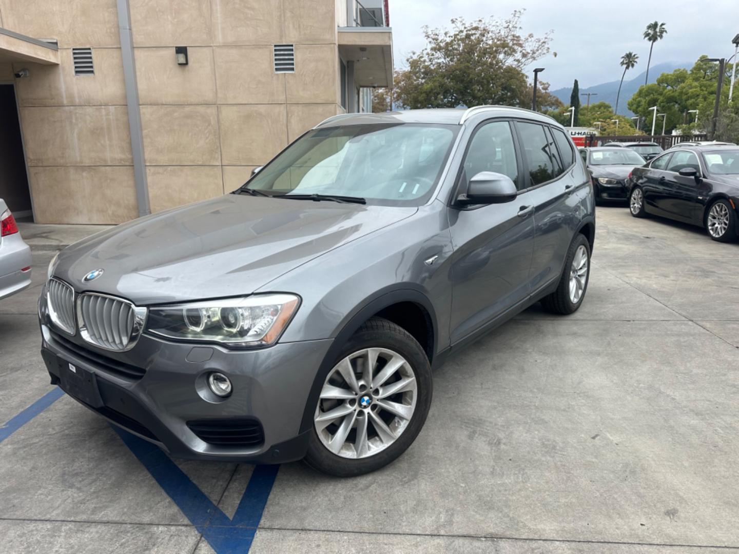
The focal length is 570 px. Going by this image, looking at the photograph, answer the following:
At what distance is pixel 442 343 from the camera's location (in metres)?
3.20

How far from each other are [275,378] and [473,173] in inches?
77.1

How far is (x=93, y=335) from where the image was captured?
2.53 metres

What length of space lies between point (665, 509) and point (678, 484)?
0.25 metres

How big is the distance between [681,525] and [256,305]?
2055 mm

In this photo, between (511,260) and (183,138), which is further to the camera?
(183,138)

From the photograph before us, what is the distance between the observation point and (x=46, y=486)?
2.73 meters

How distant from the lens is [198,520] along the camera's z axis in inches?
98.2

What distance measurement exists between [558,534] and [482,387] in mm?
1477

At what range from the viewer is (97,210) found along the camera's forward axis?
37.1 feet

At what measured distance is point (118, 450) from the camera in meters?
3.05

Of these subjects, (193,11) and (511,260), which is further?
(193,11)

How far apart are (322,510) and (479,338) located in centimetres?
162

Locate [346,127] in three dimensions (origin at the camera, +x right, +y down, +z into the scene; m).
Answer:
(-0.17, -1.10, 4.19)

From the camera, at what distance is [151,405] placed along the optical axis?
7.61ft

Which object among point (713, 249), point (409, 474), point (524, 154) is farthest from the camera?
point (713, 249)

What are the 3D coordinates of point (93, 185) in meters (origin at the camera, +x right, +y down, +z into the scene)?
(-5.48, -1.81, 11.20)

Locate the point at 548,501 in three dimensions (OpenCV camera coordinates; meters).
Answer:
(0.83, 1.04, 2.61)

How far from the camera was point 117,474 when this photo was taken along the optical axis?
2.83m

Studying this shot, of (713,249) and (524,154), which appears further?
(713,249)

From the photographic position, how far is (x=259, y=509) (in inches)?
101

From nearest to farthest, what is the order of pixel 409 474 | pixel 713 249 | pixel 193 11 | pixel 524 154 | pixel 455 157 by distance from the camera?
pixel 409 474 → pixel 455 157 → pixel 524 154 → pixel 713 249 → pixel 193 11

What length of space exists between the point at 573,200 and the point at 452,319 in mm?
2238
